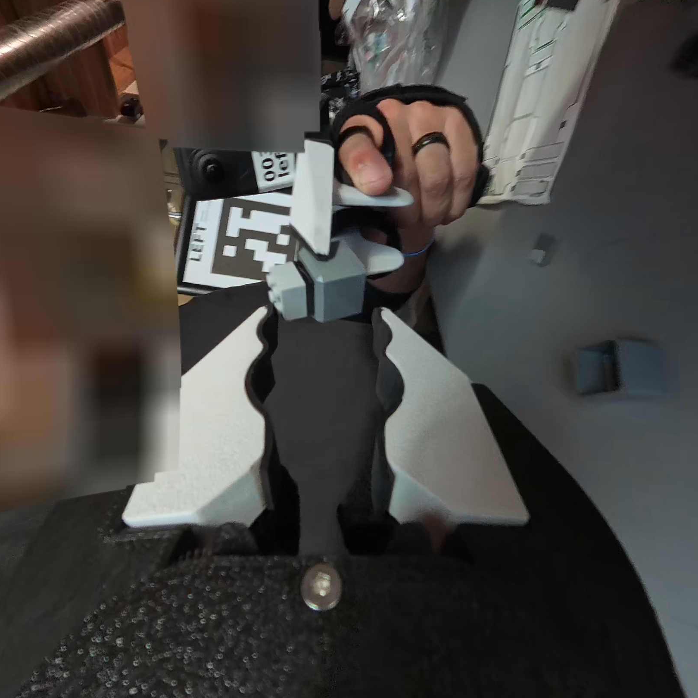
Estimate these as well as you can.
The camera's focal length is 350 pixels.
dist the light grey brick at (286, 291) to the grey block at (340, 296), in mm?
20 mm
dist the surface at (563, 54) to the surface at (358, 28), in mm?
383 mm
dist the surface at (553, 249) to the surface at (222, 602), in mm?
244 mm
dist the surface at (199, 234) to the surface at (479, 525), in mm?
685 mm
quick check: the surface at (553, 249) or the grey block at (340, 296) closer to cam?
the grey block at (340, 296)
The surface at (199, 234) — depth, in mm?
627 mm
